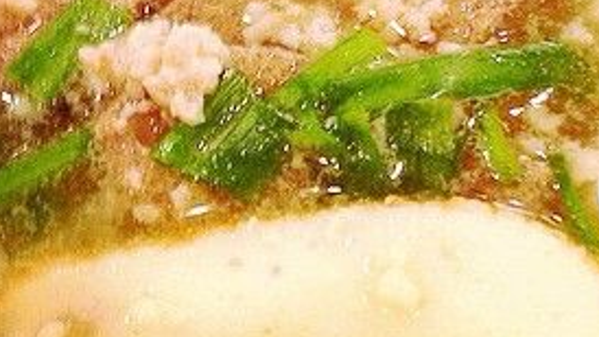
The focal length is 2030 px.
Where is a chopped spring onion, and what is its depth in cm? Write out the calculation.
Pixel: (464, 75)
Edges: (331, 90), (586, 62)
Size in the image = √((586 - 331)² + (90 - 62)²) = 257 px
Actual size ≈ 2.6 cm
Distance = focal length · actual size / size in the image = 2030 · 2.6 / 257 = 20.5 cm
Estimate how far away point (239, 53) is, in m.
0.21
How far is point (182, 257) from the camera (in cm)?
19.5
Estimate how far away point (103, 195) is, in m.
0.20
